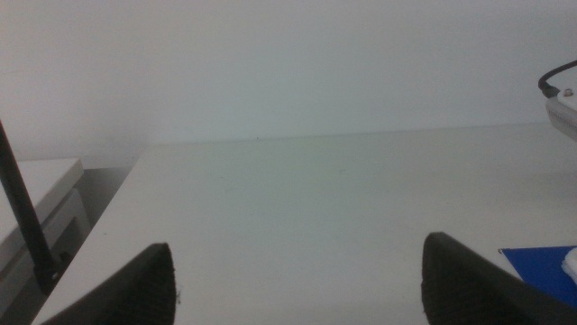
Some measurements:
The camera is 9.7 inches above the table.
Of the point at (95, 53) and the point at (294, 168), the point at (294, 168) is lower.
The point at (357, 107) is 1.8 inches above the table.
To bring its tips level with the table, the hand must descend 6.6 inches.
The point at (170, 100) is 2.9 inches above the table.
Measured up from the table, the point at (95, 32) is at 6.9 inches.
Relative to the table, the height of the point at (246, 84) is 3.6 inches.
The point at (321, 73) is 3.9 inches above the table.
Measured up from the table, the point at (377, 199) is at 0.0 inches.
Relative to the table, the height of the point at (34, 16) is 8.0 inches.
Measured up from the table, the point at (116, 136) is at 0.8 inches.
